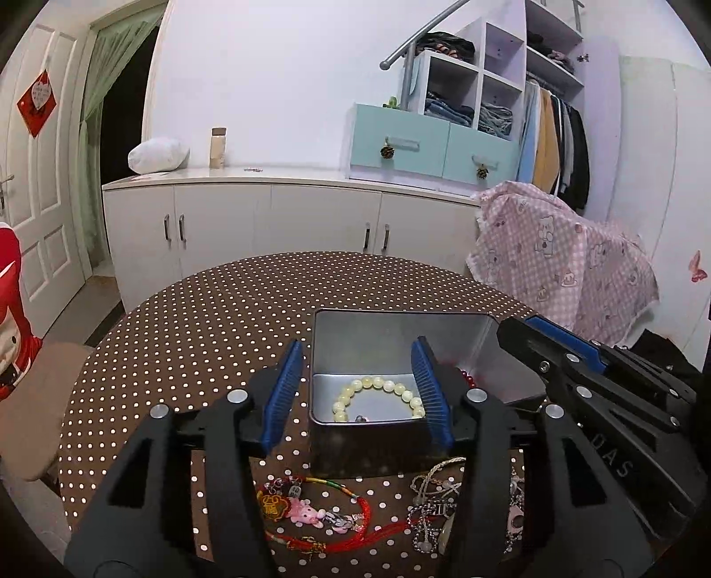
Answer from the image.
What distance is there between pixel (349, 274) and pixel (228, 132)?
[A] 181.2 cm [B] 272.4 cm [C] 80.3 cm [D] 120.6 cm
D
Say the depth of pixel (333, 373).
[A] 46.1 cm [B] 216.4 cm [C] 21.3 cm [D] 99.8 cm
C
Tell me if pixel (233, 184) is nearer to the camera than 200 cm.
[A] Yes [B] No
A
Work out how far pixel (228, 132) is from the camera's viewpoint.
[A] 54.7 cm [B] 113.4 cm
B
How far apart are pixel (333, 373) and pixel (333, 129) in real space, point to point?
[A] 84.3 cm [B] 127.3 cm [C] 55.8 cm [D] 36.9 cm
B
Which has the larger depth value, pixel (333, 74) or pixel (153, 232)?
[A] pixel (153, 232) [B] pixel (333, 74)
B
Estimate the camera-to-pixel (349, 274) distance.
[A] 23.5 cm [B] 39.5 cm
B
